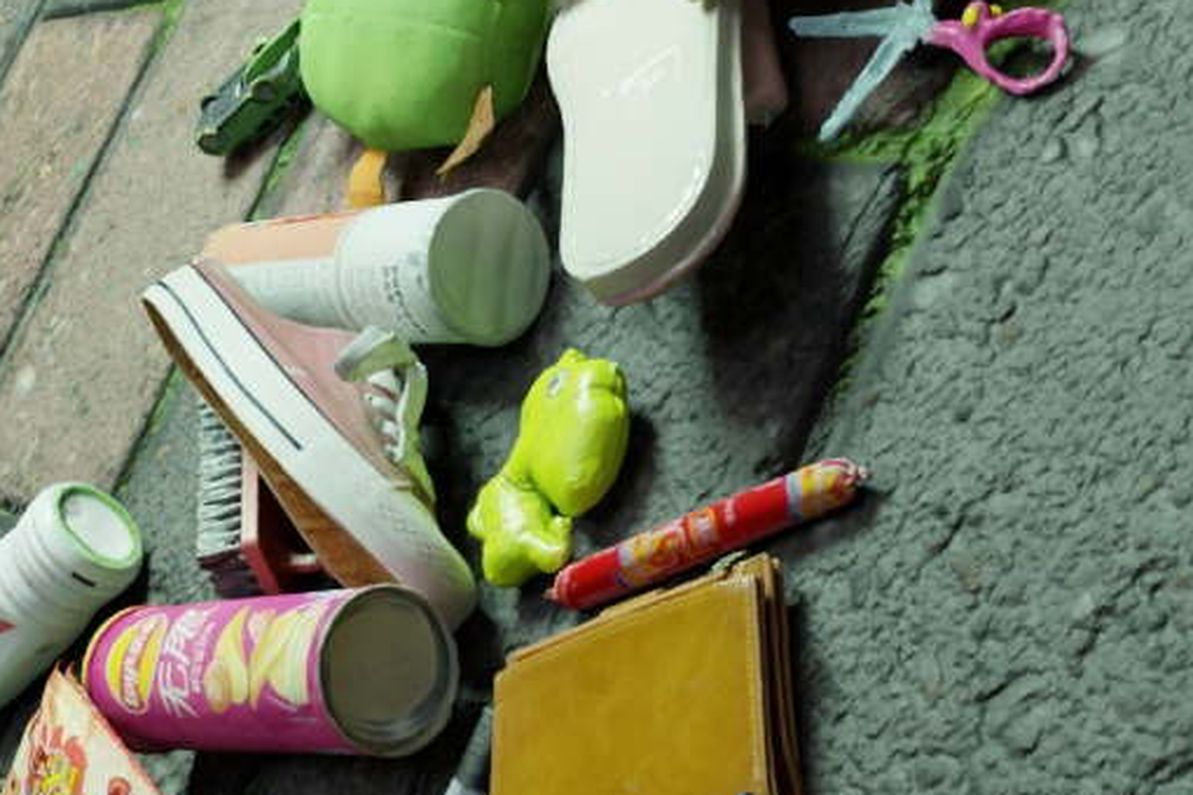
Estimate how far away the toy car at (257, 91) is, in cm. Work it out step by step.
Edge pixels: (197, 148), (299, 52)
Actual size across the view ≈ 8.3 cm
Size in pixels = √((299 - 197)² + (148 - 52)²) = 140 px
Focal length ≈ 2150 px
Depth = focal length · actual size / size in pixels = 2150 · 8.3 / 140 = 127.5 cm
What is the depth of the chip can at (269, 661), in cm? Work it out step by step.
Edge pixels: (81, 670), (458, 670)
Actual size across the view ≈ 16.4 cm
Size in pixels = 458 - 81 = 377 px
Depth = focal length · actual size / size in pixels = 2150 · 16.4 / 377 = 93.5 cm
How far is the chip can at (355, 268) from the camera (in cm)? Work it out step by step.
Edge pixels: (202, 256), (551, 256)
Actual size across the view ≈ 17.1 cm
Size in pixels = 551 - 202 = 349 px
Depth = focal length · actual size / size in pixels = 2150 · 17.1 / 349 = 105.3 cm
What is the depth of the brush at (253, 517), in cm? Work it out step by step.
Edge pixels: (195, 402), (320, 589)
Actual size across the view ≈ 10.9 cm
Size in pixels = √((320 - 195)² + (589 - 402)²) = 225 px
Depth = focal length · actual size / size in pixels = 2150 · 10.9 / 225 = 104.2 cm
